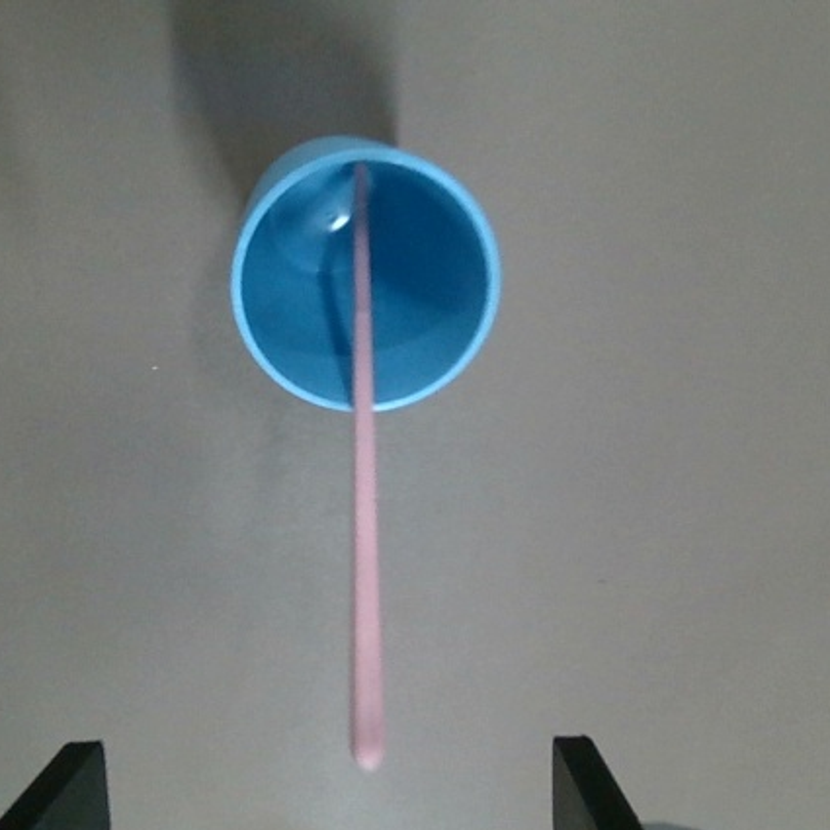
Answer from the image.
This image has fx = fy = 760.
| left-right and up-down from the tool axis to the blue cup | 3.0 centimeters right, 12.8 centimeters up. |
